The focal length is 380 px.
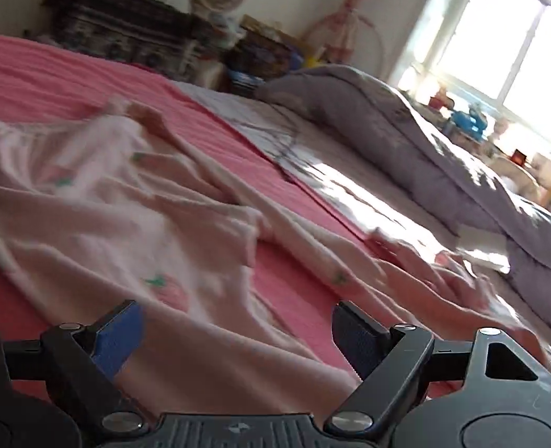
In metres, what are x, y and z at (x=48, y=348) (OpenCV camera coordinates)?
(-0.049, 0.028, 0.073)

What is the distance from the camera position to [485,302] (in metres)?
0.44

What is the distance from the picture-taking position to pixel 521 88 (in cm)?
255.9

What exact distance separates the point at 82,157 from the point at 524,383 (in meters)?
0.34

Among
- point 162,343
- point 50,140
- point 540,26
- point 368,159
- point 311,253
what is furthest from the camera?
point 540,26

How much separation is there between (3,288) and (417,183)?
1.02 metres

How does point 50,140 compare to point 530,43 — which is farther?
point 530,43

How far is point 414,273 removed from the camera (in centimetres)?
52.3

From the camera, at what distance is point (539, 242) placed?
853 mm

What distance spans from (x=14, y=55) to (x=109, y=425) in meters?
0.62

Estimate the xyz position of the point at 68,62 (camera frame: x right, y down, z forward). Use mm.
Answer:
(-338, -269, 544)

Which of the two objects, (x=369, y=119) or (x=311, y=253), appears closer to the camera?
(x=311, y=253)

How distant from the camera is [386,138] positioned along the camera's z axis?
108.5 cm

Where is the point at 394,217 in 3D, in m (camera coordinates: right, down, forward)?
(0.241, -0.012, 0.769)

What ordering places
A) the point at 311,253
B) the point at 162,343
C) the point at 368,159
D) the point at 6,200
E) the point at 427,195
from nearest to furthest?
the point at 162,343, the point at 6,200, the point at 311,253, the point at 427,195, the point at 368,159

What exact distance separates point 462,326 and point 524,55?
3.16m

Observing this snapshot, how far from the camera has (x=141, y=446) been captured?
0.05m

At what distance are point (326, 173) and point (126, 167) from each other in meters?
0.52

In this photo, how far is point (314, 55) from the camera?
7.954ft

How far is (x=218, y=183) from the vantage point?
40.9 cm

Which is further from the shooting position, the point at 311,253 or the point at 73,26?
the point at 73,26

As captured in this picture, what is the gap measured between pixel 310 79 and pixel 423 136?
0.42m

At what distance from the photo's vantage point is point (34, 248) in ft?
0.66
